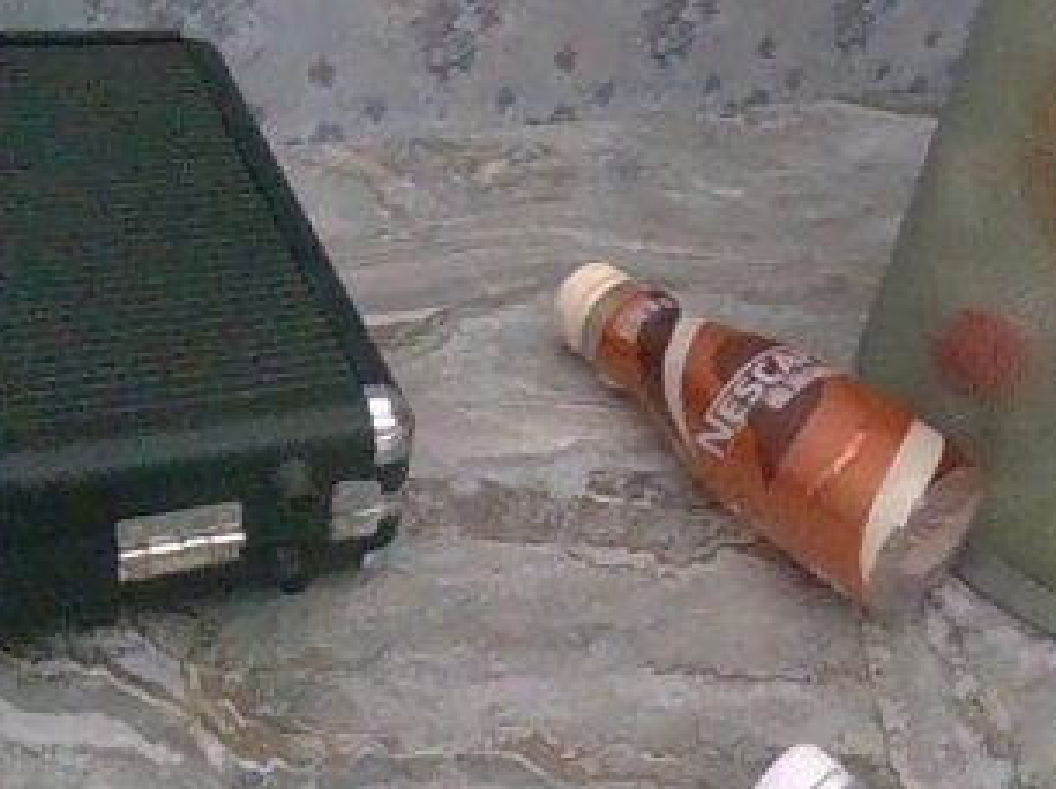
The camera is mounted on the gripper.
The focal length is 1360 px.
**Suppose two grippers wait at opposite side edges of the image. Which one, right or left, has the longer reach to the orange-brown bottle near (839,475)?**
Left

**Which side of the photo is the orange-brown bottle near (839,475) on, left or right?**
Right

